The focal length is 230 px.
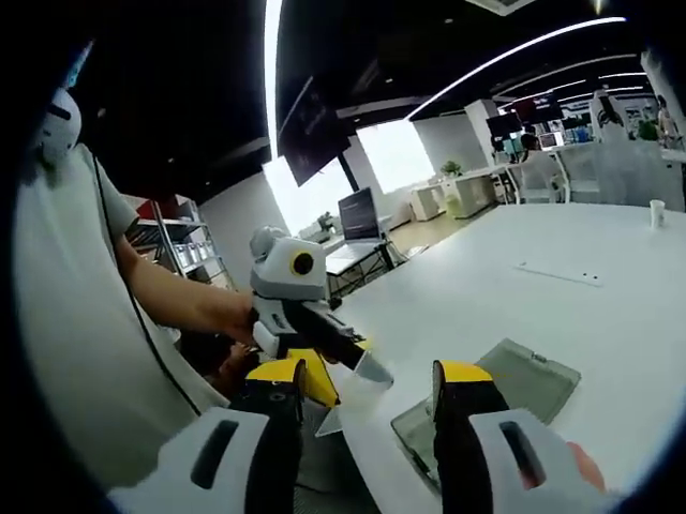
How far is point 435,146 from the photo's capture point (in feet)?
15.036

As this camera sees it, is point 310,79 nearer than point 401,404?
No

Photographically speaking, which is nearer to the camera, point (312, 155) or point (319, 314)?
point (319, 314)

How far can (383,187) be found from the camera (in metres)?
4.501

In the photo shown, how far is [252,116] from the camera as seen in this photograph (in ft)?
7.789

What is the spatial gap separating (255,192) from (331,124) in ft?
11.828

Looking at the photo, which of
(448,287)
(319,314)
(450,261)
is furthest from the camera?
(450,261)

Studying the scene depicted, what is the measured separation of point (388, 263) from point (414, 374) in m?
0.761

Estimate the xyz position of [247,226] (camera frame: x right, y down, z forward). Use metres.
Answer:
(-2.082, -0.630, 3.723)

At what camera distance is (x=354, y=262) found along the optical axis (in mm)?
897

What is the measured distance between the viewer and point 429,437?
0.241m

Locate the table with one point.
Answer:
(557, 311)

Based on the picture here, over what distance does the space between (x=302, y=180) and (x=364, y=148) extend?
12.277 feet

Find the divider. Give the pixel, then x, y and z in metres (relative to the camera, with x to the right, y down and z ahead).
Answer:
[376, 372], at (0.012, 0.084, 0.156)

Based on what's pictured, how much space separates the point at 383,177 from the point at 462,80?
8.842ft

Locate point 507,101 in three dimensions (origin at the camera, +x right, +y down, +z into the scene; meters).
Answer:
(3.858, -4.225, 3.885)

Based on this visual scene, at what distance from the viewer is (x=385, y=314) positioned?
0.634 meters

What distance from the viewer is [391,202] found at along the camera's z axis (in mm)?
4586

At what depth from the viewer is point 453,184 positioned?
3.580 meters
